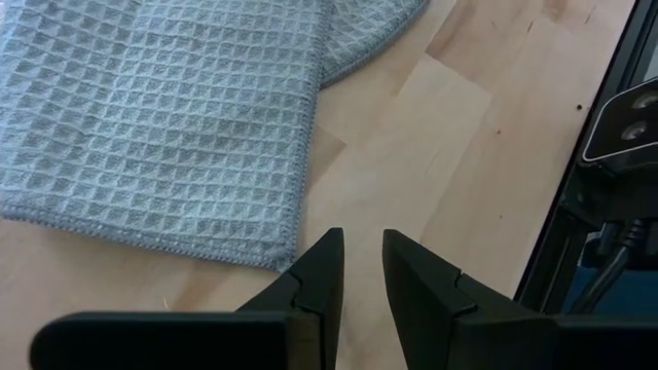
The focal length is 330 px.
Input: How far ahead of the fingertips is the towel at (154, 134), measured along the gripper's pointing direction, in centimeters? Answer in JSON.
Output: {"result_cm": 4.8}
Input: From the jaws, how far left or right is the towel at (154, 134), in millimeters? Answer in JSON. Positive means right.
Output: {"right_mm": -88}
